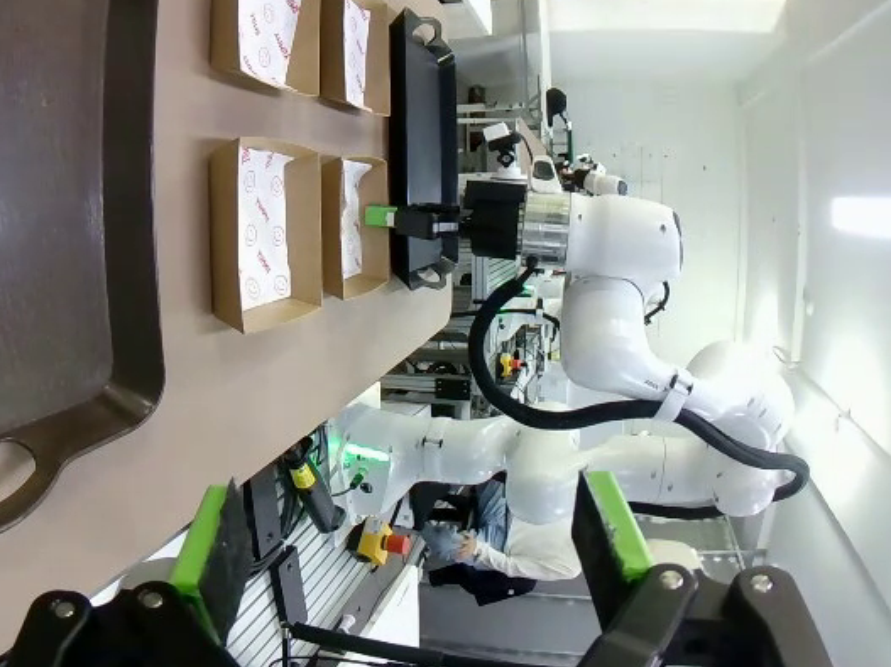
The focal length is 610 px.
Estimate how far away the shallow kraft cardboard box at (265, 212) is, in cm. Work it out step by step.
Physical size ≈ 15.6 cm
Edges: (264, 138), (267, 327)
Size in pixels = √((267 - 264)² + (327 - 138)²) = 189 px
Distance from the camera = focal length · physical size / size in pixels = 610 · 15.6 / 189 = 50.3 cm
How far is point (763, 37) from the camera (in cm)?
346.8
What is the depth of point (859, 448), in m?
2.362
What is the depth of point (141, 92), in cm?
32.1
